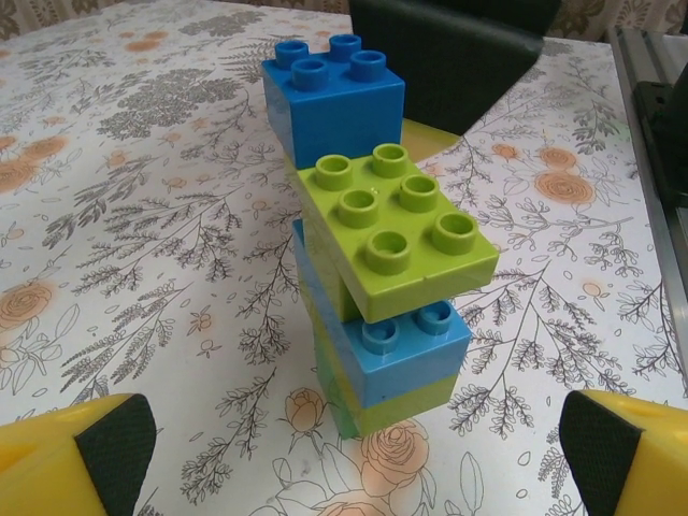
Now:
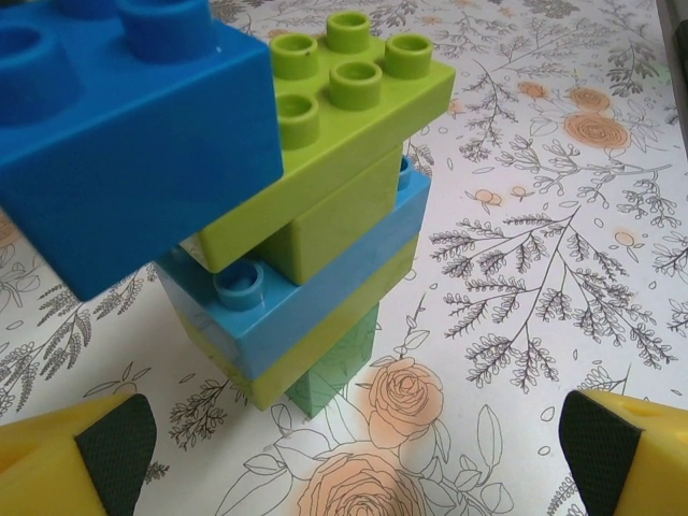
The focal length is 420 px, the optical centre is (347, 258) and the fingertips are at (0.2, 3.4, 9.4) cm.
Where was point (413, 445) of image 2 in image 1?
[402, 492]
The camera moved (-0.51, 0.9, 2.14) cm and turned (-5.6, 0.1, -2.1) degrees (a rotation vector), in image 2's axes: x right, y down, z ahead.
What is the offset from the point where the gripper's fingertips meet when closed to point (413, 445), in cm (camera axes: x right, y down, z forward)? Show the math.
Same point in image 1: (402, 492)
Lens distortion: small
Without the rotation = (402, 492) rotated by (5.6, -0.1, 2.1) degrees = (391, 443)
Disparity in x = 391 − 413 = -22 px
Pixels from centre = 391 − 347 = 44 px
Depth = (focal length × move right − pixels from centre × move ahead) ÷ disparity = (420 × (-0.51) − 44 × 2.14) ÷ (-22) = (-214.2 − 94.16) ÷ (-22) = -308.36 ÷ (-22) = 14.0 cm
Right of the camera = (x − centre x) × depth ÷ focal length = (413 − 347) × 14.0 ÷ 420 = 2.2 cm
Down from the camera = (y − centre y) × depth ÷ focal length = (445 − 258) × 14.0 ÷ 420 = 6.2 cm
From the fingertips = (right, down, depth) − fingertips = (2.2, 6.2, 14.0) − (0.2, 3.4, 9.4) = (2.0, 2.8, 4.6) cm
Between the fingers? no
